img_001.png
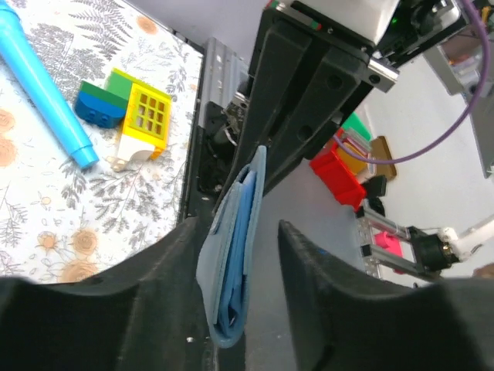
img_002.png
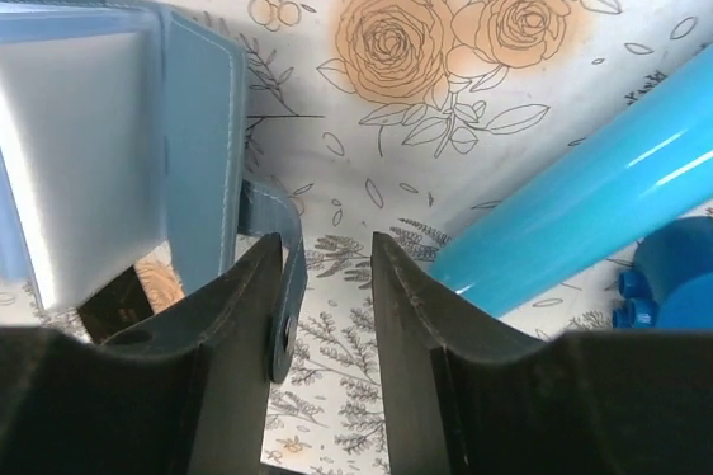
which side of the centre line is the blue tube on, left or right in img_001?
left

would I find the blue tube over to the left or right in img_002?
right

